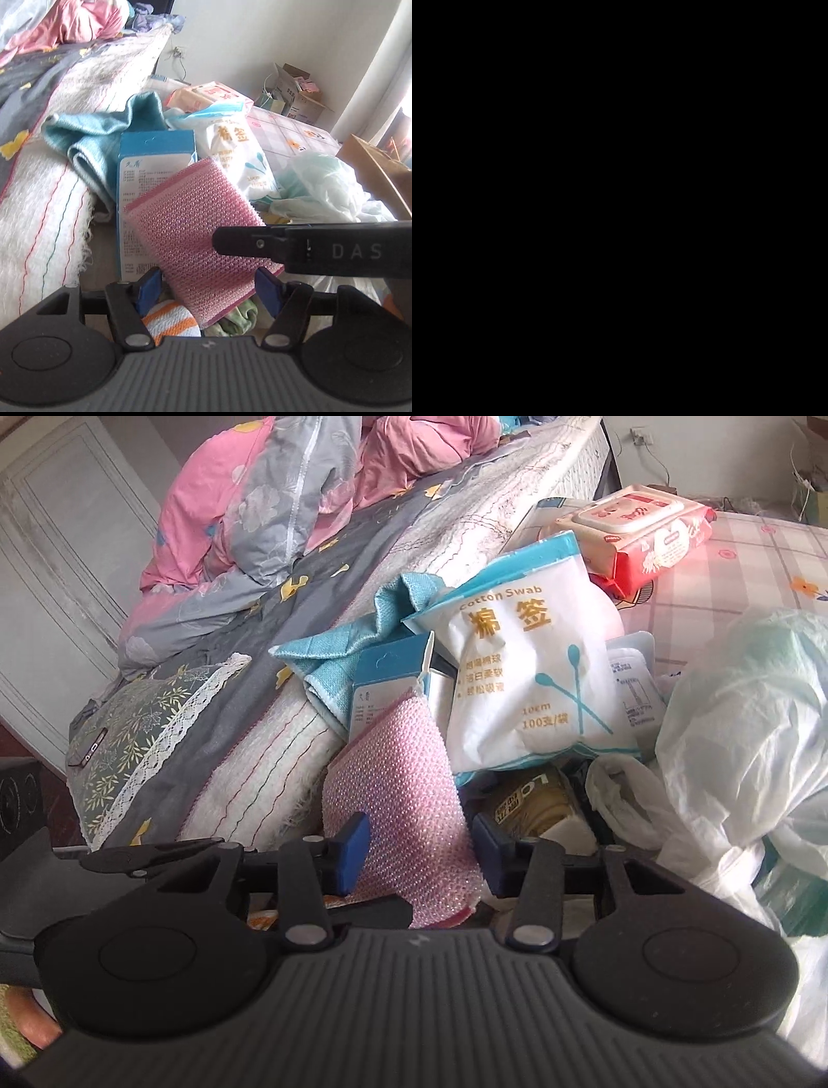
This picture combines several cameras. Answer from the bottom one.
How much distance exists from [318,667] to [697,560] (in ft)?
1.218

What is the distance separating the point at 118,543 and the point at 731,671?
2.766m

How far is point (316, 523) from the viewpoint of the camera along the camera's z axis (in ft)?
2.455

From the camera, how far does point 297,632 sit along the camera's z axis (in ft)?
1.362

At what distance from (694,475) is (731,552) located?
1.477 meters

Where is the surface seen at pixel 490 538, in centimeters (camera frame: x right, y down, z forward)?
(8.1, -22.1, 40.2)

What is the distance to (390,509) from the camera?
67.6 centimetres

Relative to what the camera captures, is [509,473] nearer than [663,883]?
No

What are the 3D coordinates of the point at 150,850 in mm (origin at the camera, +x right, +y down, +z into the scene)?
(-138, 61, 156)

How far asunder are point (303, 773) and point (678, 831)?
219 mm

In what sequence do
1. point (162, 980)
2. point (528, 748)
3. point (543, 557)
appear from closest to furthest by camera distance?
point (162, 980) < point (528, 748) < point (543, 557)

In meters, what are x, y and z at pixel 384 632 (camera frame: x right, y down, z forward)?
(-0.024, -0.068, 0.260)

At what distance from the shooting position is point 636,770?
5.05 inches

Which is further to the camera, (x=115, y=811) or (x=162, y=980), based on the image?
(x=115, y=811)

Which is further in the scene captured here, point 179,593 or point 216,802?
point 179,593

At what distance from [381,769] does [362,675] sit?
4.65 inches

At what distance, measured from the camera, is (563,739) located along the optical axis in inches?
6.42

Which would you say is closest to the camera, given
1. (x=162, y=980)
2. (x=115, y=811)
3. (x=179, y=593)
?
(x=162, y=980)

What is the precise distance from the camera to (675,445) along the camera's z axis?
1.005 m

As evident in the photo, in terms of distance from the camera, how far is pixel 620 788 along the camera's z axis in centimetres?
13.8

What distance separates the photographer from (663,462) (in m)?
1.102

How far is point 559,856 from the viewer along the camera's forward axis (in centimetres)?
8.5

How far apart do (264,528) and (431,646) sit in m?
0.642
